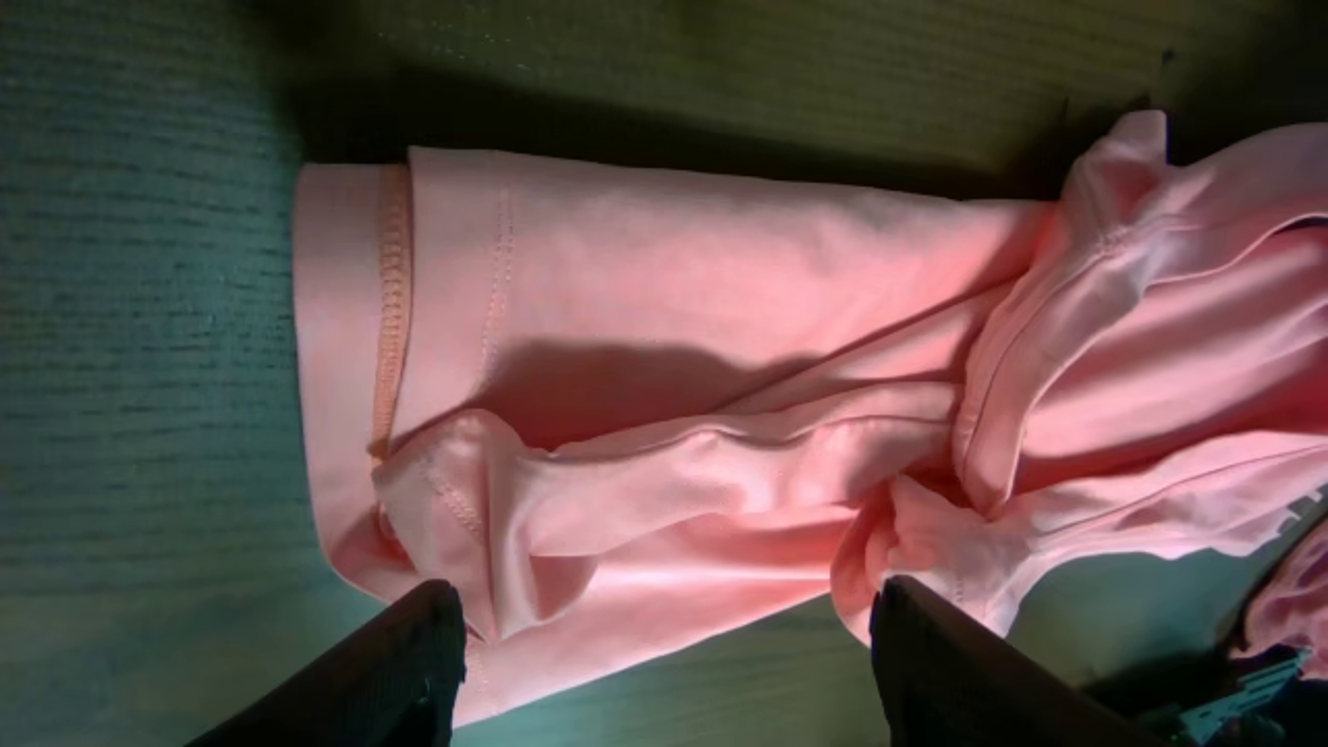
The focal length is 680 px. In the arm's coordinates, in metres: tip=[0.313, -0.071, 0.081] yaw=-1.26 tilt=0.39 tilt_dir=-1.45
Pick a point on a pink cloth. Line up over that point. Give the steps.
Pink cloth: at (762, 393)
Where the gripper would land: (547, 371)
Offset right in the image: about 0.058 m
Offset up in the image: about -0.020 m
Image right, in the arm's axes = (cos(yaw), sin(yaw)) = (cos(-1.26), sin(-1.26)) = (0.306, -0.952)
Image up, in the arm's axes = (-sin(yaw), cos(yaw)) = (0.952, 0.306)
Move = offset right * image right + offset up * image up = 0.058 * (0.306, -0.952) + (-0.020) * (0.952, 0.306) = (-0.001, -0.061) m
New position = tip + move = (0.313, -0.071) + (-0.001, -0.061) = (0.312, -0.132) m
Distance to move = sqrt((-0.001)^2 + (-0.061)^2) = 0.061 m
Lined up before the move (within 0.02 m)? 0.061 >= 0.02, so no
